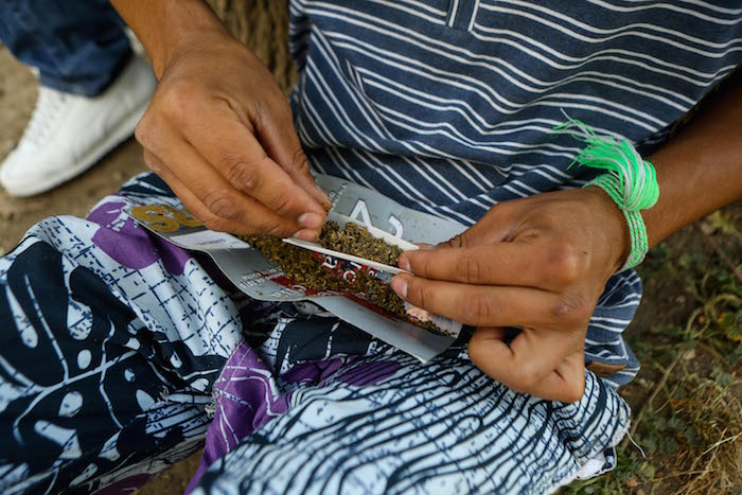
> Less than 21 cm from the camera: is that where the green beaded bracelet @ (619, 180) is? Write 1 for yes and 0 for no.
0
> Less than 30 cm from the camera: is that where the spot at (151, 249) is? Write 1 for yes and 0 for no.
0
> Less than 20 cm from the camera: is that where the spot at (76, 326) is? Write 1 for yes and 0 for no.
0
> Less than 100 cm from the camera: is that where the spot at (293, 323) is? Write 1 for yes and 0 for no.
1
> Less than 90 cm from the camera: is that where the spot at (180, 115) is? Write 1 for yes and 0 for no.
1
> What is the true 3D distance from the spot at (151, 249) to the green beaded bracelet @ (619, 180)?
32.0 cm
